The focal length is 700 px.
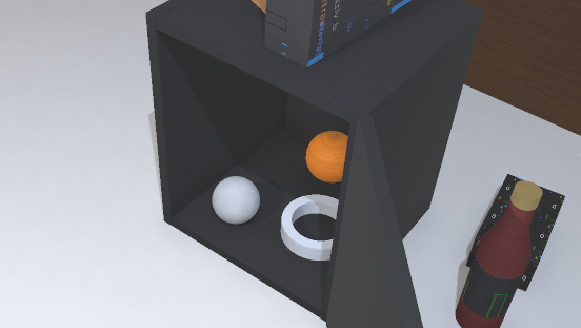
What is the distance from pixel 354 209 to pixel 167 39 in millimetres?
305

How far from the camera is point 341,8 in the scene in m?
0.726

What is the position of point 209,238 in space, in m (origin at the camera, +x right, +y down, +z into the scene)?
(-0.111, 0.103, 0.972)

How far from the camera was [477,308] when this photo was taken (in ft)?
2.832

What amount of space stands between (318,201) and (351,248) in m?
0.297

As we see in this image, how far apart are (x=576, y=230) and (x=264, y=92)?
1.679 feet

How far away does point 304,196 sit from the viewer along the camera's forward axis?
3.317ft

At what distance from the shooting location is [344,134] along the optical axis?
1.054m

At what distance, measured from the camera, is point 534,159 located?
45.91 inches

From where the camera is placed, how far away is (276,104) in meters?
1.108

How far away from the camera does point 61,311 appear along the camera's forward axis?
88.5 centimetres

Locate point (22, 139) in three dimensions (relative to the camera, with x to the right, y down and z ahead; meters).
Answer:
(-0.426, -0.038, 1.126)

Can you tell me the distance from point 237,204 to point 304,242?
0.104 m

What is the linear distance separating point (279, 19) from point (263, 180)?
38.9 centimetres

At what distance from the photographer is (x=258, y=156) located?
110.7 cm

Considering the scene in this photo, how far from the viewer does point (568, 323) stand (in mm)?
917

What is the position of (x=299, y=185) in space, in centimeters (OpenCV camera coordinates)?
(1.4, 3.2, 106.4)
